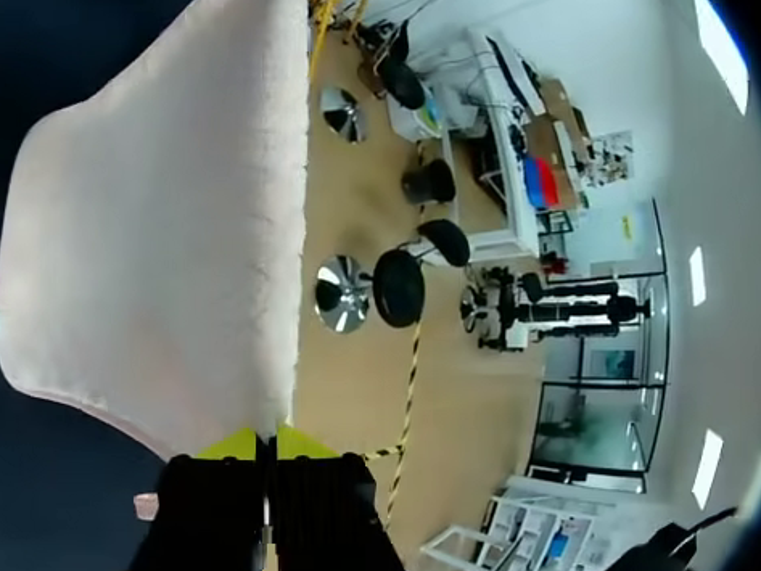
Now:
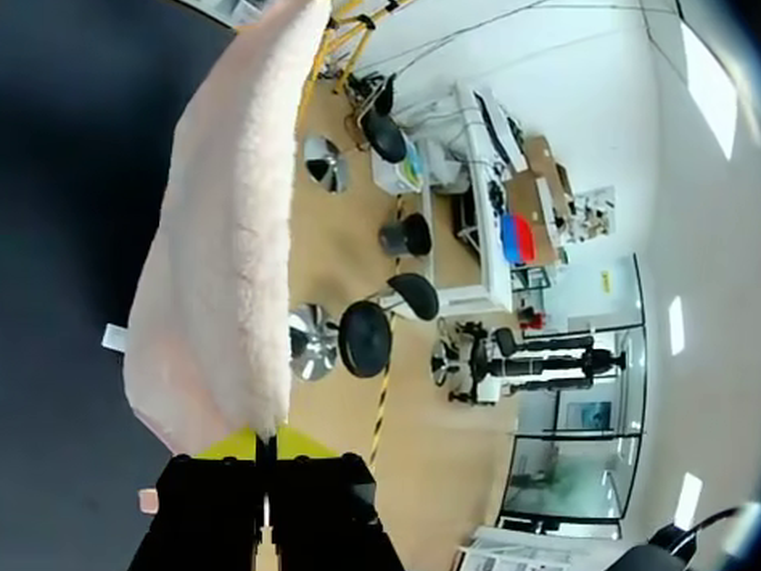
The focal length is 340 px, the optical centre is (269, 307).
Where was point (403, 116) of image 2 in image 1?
[415, 62]
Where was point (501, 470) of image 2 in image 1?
[529, 418]
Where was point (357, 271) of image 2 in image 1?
[384, 220]
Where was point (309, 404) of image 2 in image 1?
[343, 358]
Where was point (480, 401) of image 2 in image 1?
[509, 347]
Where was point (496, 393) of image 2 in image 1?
[524, 339]
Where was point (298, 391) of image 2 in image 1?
[331, 345]
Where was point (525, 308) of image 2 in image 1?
[547, 252]
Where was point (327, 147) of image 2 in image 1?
[343, 97]
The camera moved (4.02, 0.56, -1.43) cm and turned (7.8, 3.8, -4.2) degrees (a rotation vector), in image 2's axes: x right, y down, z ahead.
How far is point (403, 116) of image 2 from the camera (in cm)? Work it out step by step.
In image 1: (415, 62)
Lens distortion: too large to triangulate
Depth by eye ≈ 220.4 cm
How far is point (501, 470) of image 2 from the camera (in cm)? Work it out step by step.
In image 1: (529, 418)
Lens distortion: too large to triangulate
Depth by eye ≈ 317.2 cm
